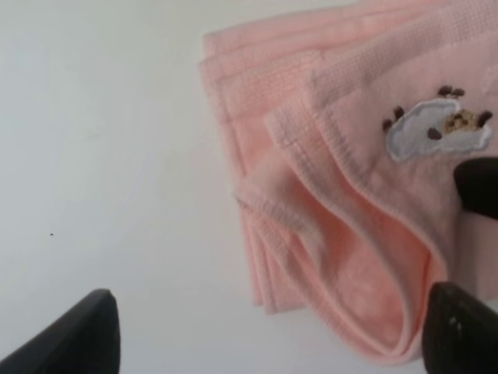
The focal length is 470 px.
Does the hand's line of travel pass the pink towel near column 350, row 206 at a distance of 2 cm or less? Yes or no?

No

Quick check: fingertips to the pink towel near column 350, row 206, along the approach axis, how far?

0.077 m

